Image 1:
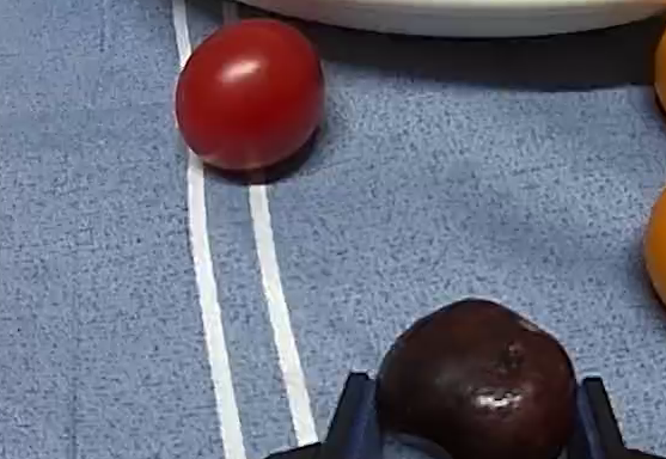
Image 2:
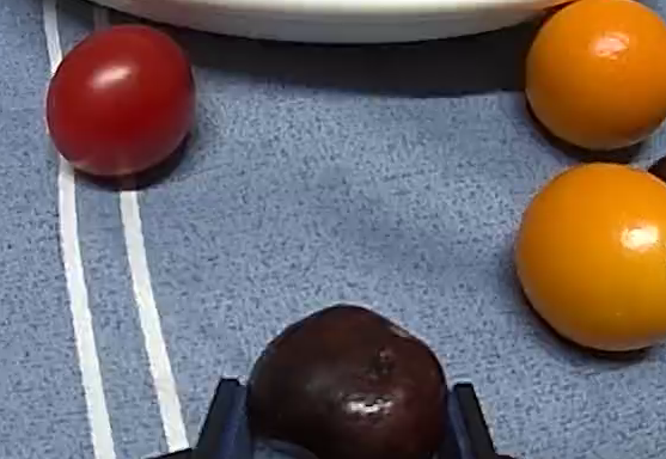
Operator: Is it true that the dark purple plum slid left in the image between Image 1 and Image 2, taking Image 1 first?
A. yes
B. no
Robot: A
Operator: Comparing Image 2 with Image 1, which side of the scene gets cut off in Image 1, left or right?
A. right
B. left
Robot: A
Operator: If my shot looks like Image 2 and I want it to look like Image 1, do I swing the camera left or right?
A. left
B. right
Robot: A
